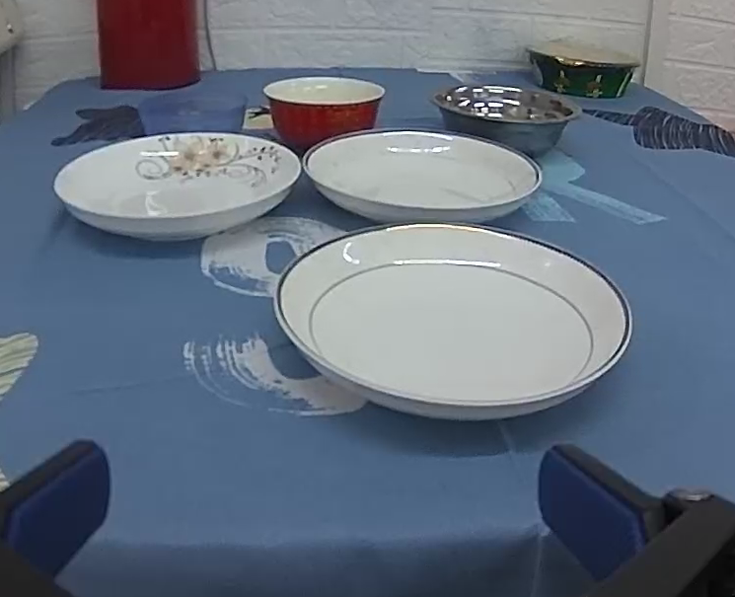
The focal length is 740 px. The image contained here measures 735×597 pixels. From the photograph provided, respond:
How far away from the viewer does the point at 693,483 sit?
0.291m

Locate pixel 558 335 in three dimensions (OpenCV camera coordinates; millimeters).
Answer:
(100, 20, 376)

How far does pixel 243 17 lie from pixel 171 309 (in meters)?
0.713

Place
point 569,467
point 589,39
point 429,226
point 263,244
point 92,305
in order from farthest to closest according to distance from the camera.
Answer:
1. point 589,39
2. point 263,244
3. point 429,226
4. point 92,305
5. point 569,467

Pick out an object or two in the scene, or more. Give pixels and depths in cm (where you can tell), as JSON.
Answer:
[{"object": "tabletop", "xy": [136, 465], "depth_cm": 29.2}, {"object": "red bowl", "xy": [323, 107], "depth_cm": 61.0}, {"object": "small blue dish", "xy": [191, 111]}, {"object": "green bowl", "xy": [581, 66], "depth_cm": 90.8}, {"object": "flowered plate", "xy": [177, 185], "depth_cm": 56.5}]

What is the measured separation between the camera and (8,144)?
0.688 meters

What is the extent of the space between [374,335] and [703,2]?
38.73 inches

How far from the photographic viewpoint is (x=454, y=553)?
0.873 ft

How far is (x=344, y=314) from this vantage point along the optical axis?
0.390 metres

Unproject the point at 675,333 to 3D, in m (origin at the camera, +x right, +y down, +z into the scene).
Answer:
(0.179, 0.021, 0.402)

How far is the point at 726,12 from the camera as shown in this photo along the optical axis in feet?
3.424

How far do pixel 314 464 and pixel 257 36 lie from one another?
84.5cm

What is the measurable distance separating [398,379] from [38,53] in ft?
2.941

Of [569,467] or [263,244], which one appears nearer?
[569,467]

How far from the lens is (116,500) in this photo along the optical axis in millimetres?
273

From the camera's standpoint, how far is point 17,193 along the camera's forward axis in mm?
558

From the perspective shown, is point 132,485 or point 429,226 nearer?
point 132,485

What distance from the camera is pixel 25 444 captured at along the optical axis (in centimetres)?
29.6
